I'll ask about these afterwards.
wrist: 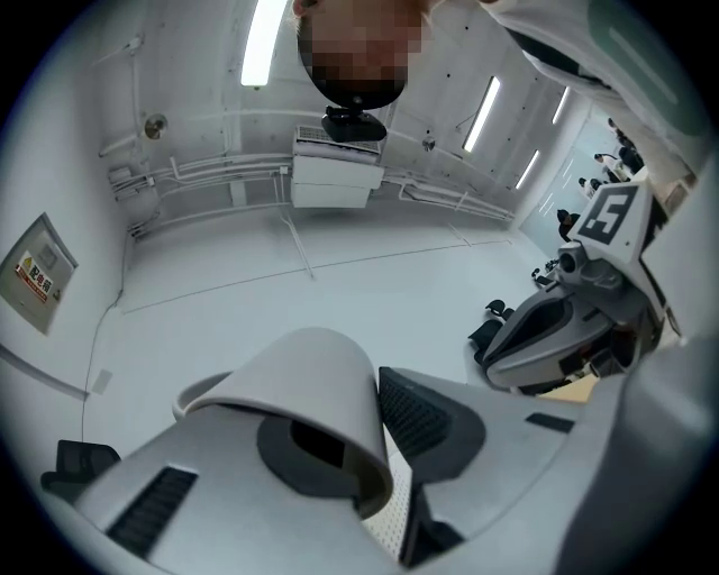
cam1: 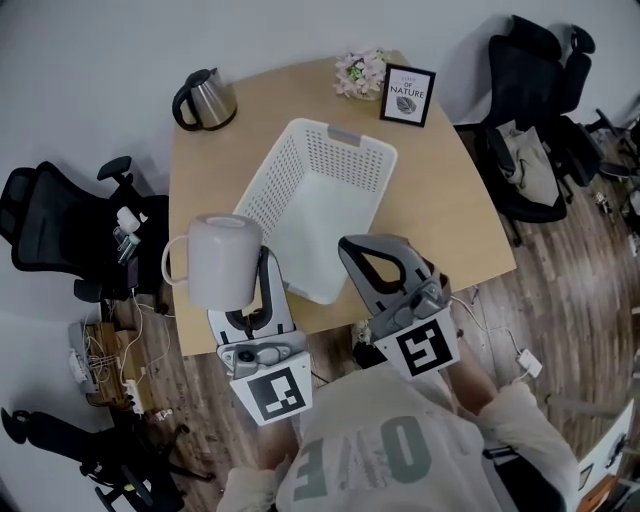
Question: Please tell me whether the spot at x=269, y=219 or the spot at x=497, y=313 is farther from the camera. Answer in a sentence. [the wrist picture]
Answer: The spot at x=269, y=219 is more distant.

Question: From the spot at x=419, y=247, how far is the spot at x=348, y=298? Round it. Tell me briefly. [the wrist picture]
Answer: 1.2 m

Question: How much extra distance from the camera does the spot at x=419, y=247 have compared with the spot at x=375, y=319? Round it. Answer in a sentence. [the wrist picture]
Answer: The spot at x=419, y=247 sits 0.7 m further back.

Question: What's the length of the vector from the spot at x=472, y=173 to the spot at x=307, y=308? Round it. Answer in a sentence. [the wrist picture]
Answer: It comes to 4.5 m.

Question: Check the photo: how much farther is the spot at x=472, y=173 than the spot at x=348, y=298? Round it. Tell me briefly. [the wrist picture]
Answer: Roughly 1.8 m.

